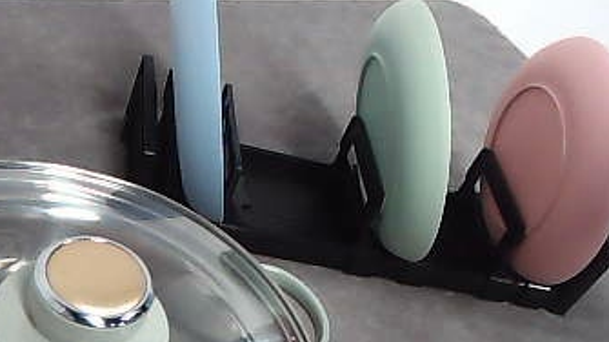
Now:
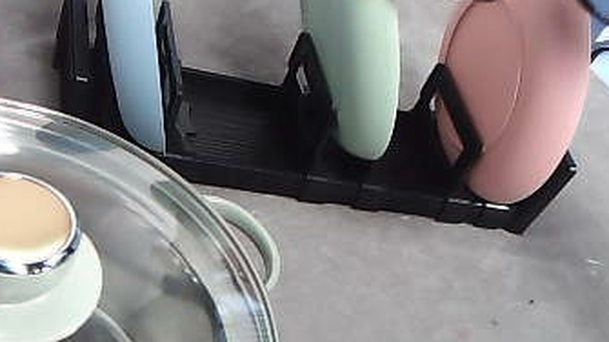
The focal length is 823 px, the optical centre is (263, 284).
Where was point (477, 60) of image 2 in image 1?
[522, 147]
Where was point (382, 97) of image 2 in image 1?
[433, 182]
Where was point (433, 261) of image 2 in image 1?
[475, 337]
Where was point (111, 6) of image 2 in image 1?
[181, 87]
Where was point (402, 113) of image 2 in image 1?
[449, 196]
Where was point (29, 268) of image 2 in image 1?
[107, 322]
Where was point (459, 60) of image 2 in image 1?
[504, 146]
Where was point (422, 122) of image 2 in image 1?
[467, 204]
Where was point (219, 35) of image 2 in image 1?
[276, 116]
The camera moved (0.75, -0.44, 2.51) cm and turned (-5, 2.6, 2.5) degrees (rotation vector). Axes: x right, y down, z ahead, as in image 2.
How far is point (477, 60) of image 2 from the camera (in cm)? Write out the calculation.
Match in image 1: (522, 147)
Lens distortion: small
With the camera's turn undone = (522, 147) rotated by (5, -2.6, -2.5) degrees = (478, 64)
Parallax in y = 64 − 60 = 4 px, too small to triangulate
Depth by eye ≈ 65.4 cm
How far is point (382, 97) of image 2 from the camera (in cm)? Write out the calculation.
Match in image 1: (433, 182)
Lens distortion: small
With the camera's turn undone = (433, 182) rotated by (5, -2.6, -2.5) degrees = (390, 103)
Parallax in x = 390 − 382 = 8 px, too small to triangulate
Depth by eye ≈ 55.8 cm
